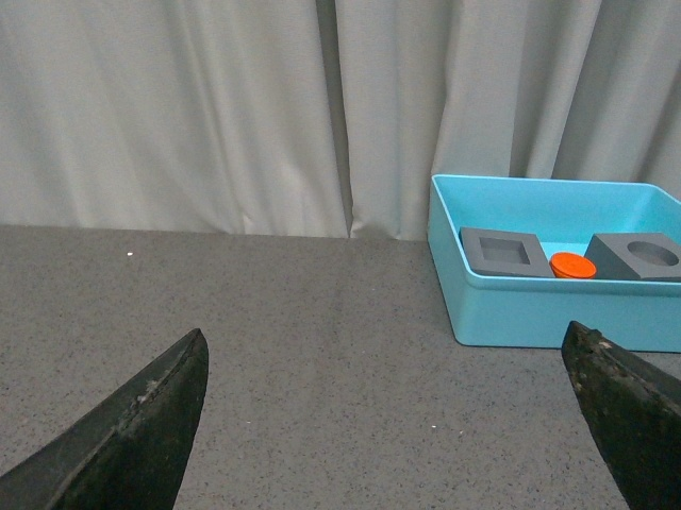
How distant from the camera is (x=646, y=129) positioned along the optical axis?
1.917 feet

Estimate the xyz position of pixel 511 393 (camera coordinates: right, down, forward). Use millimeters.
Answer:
(170, 131, 417)

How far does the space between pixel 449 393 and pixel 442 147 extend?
12.84 inches

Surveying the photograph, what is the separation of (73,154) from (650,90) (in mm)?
789

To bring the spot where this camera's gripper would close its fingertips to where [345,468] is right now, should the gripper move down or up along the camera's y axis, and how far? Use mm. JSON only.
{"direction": "down", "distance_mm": 153}

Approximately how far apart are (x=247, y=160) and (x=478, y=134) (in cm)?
32.0

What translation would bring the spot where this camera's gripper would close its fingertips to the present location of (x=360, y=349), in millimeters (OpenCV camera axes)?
(12, 77, 362)

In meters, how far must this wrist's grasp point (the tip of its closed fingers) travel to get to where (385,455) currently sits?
0.300

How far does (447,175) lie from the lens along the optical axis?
0.597 metres

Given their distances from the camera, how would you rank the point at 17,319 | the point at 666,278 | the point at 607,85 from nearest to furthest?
the point at 666,278 < the point at 17,319 < the point at 607,85

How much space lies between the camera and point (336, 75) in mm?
538

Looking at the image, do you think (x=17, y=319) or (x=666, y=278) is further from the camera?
(x=17, y=319)

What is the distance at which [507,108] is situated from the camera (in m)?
0.541

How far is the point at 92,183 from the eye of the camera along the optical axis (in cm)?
63.0

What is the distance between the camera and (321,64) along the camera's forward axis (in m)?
0.522

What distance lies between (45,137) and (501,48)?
61.7 cm

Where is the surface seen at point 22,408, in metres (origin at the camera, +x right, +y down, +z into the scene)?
(-0.294, 0.137, 0.391)

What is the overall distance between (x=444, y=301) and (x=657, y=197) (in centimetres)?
35.7

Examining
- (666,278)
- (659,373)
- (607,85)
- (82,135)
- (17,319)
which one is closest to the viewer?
(659,373)

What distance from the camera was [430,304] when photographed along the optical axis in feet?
1.745

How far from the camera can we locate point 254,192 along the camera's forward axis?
63.4 centimetres

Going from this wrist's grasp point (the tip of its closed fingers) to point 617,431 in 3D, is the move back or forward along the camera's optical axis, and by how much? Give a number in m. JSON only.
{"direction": "back", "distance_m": 0.019}

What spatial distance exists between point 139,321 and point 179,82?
30.6 centimetres

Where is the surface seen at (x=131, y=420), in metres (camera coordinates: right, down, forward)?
(-0.034, 0.026, 0.069)

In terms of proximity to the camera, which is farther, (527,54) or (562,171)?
(562,171)

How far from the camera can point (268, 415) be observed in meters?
0.391

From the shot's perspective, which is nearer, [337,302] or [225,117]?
[337,302]
